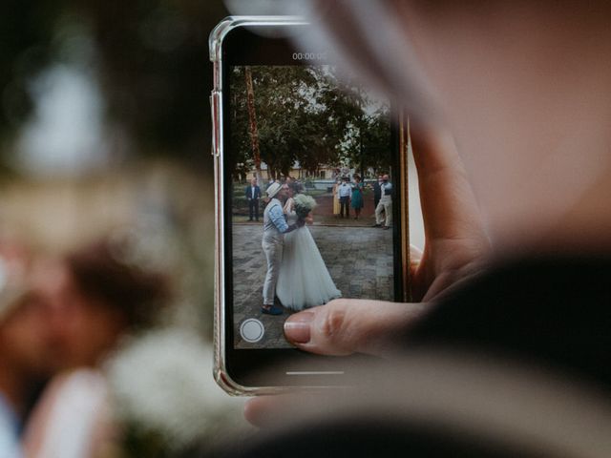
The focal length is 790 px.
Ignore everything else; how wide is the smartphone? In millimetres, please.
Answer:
Roughly 75mm.
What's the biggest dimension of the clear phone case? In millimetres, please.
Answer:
Roughly 148mm.
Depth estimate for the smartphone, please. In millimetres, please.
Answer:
Roughly 311mm.
